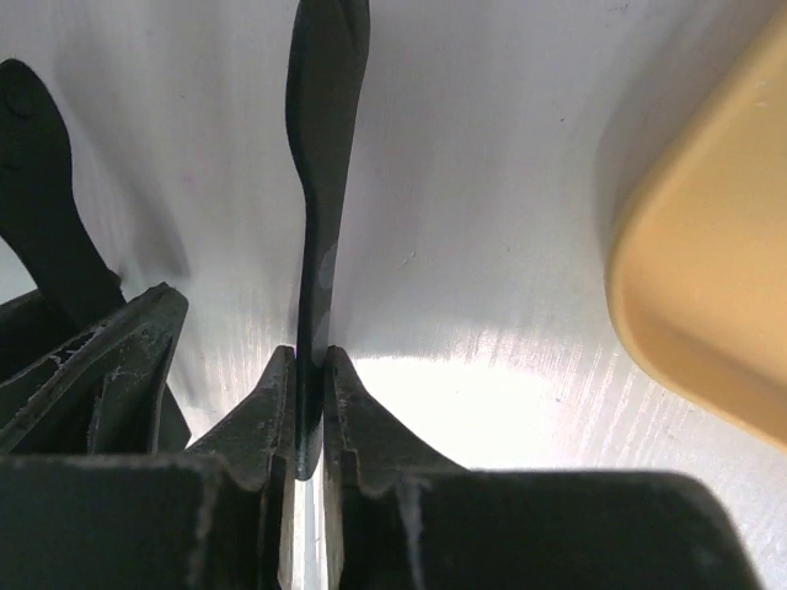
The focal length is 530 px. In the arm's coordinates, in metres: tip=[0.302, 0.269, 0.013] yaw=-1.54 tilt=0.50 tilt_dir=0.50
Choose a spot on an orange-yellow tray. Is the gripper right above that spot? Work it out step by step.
Orange-yellow tray: at (721, 273)
Spot straight below the gripper: (317, 343)
Offset right in the picture: about 0.095 m
Offset up in the picture: about 0.033 m
Picture right, in the arm's axes = (cos(yaw), sin(yaw)) = (cos(-1.54), sin(-1.54)) = (0.031, -1.000)
Picture up, in the arm's axes = (-sin(yaw), cos(yaw)) = (1.000, 0.031)
Move = offset right * picture right + offset up * picture up = 0.095 * (0.031, -1.000) + 0.033 * (1.000, 0.031) = (0.036, -0.094) m
New position = tip + move = (0.302, 0.269) + (0.036, -0.094) = (0.338, 0.175) m
Length of the move = sqrt(0.036^2 + (-0.094)^2) = 0.101 m
Lined up (within 0.02 m)? 0.101 >= 0.02, so no
